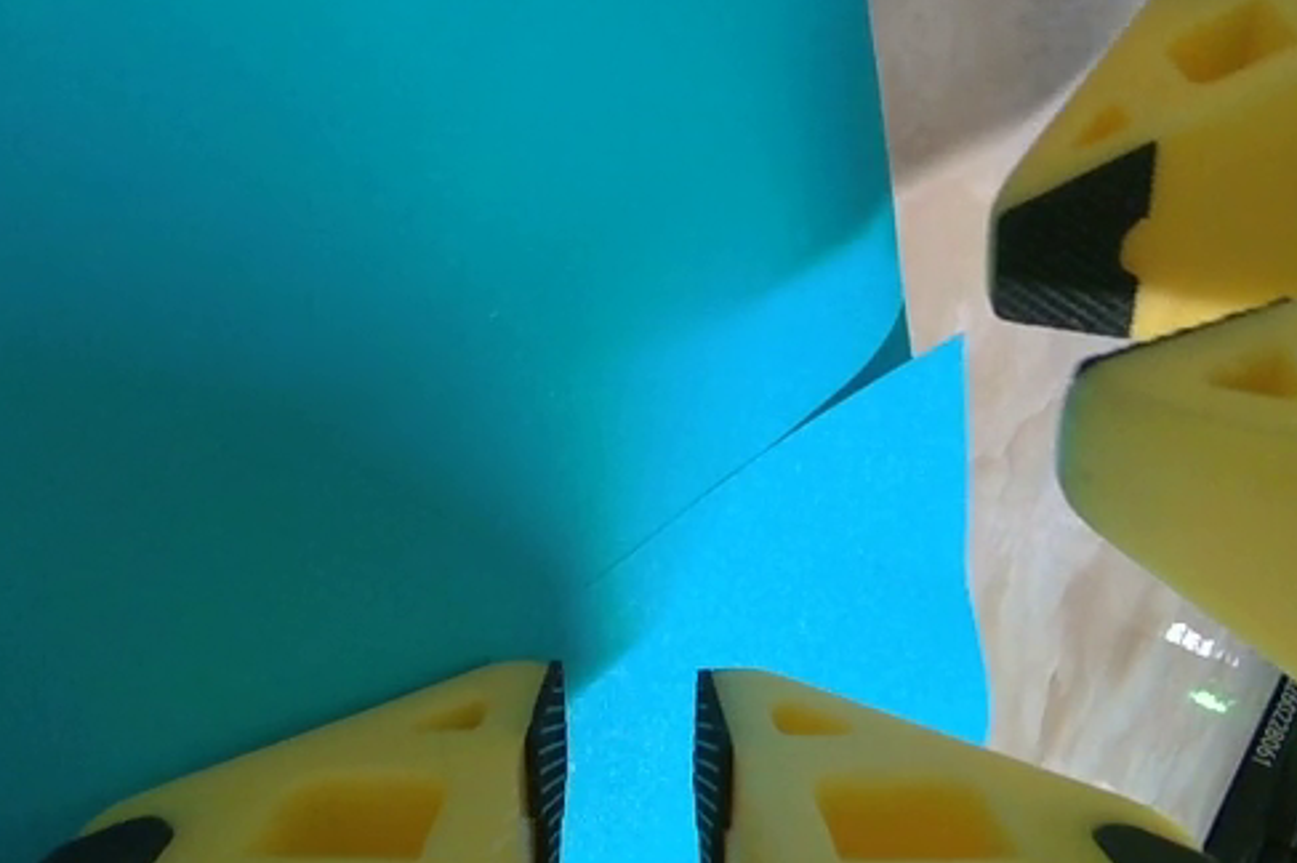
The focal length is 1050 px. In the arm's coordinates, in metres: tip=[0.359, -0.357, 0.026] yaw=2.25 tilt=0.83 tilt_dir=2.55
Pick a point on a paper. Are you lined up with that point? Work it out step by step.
Paper: at (320, 166)
Spot straight below the gripper: (579, 687)
Error right in the image ≈ -0.024 m
Error up in the image ≈ 0.049 m
Image right, in the arm's axes = (cos(yaw), sin(yaw)) = (cos(2.25), sin(2.25)) = (-0.628, 0.778)
Image up, in the arm's axes = (-sin(yaw), cos(yaw)) = (-0.778, -0.628)
Move = error right * image right + error up * image up = -0.024 * (-0.628, 0.778) + 0.049 * (-0.778, -0.628) = (-0.023, -0.049) m
Goal = tip + move = (0.359, -0.357) + (-0.023, -0.049) = (0.336, -0.406) m
Distance to move = sqrt((-0.023)^2 + (-0.049)^2) = 0.054 m
Lined up (within 0.02 m)? 0.054 >= 0.02, so no
